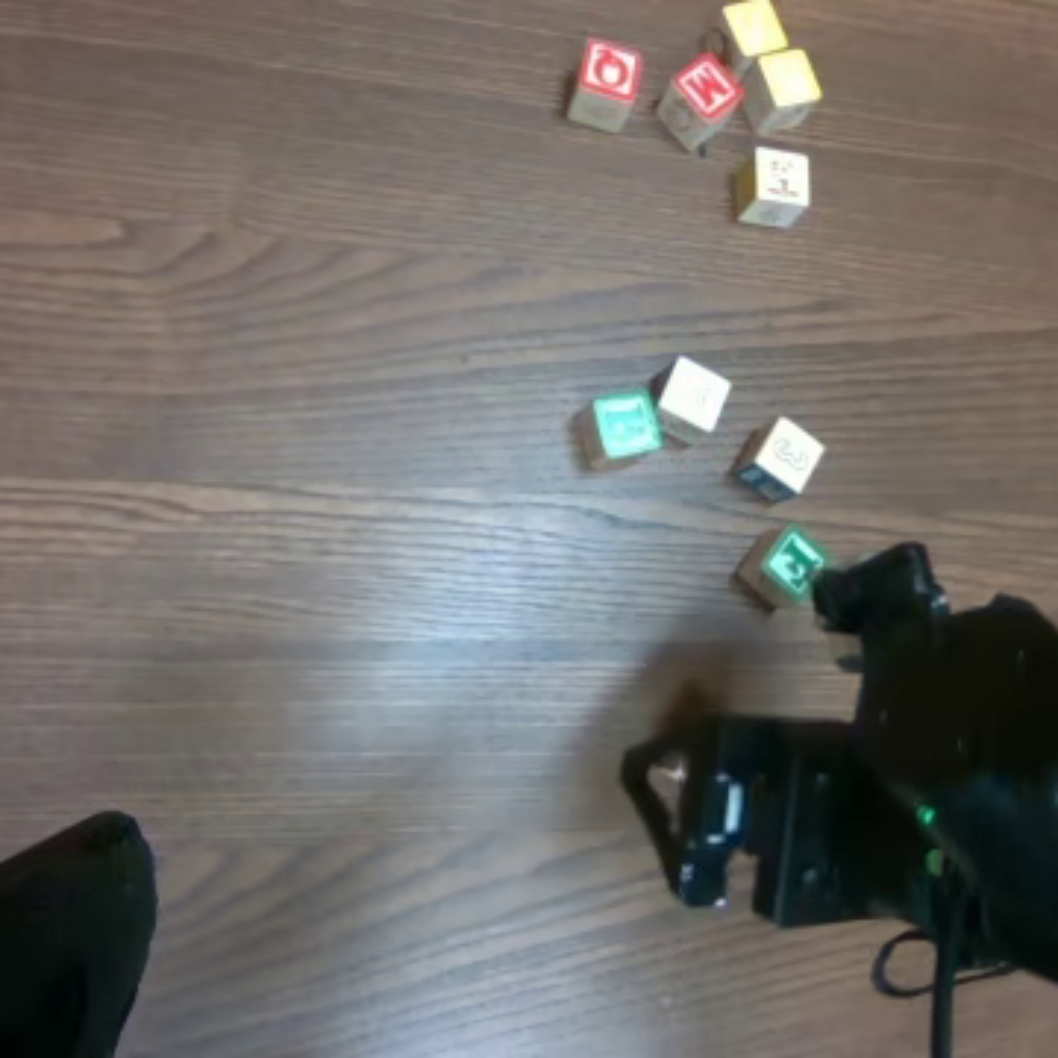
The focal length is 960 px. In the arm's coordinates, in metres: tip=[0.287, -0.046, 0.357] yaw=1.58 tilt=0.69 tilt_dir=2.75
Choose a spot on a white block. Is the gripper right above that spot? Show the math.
White block: at (689, 392)
Spot straight below the gripper: (390, 727)
Gap right in the picture: about 0.133 m
Gap up in the picture: about 0.165 m
Picture right, in the arm's axes = (cos(yaw), sin(yaw)) = (cos(1.58), sin(1.58)) = (-0.009, 1.000)
Picture up, in the arm's axes = (-sin(yaw), cos(yaw)) = (-1.000, -0.009)
Move = gap right * picture right + gap up * picture up = 0.133 * (-0.009, 1.000) + 0.165 * (-1.000, -0.009) = (-0.166, 0.132) m
New position = tip + move = (0.287, -0.046) + (-0.166, 0.132) = (0.121, 0.086) m
Distance to move = sqrt((-0.166)^2 + 0.132^2) = 0.212 m
Lined up (within 0.02 m)? 0.212 >= 0.02, so no
